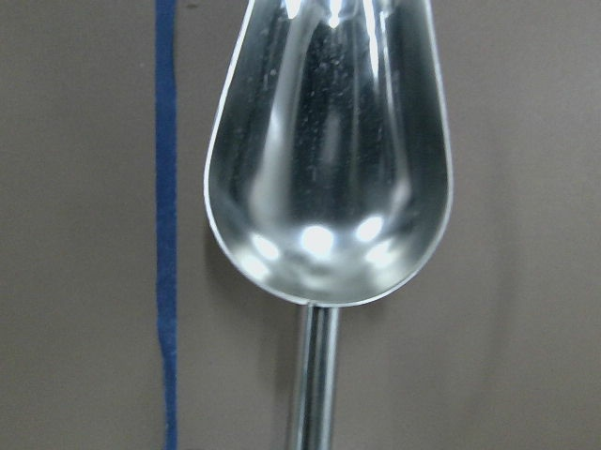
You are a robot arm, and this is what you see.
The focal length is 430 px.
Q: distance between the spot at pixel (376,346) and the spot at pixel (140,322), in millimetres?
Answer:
119
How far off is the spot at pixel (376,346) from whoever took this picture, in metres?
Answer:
0.224
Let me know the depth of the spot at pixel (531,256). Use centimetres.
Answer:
22.6
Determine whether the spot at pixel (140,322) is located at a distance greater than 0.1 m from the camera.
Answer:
yes
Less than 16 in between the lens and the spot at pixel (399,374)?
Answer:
yes
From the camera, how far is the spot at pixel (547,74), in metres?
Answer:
0.216
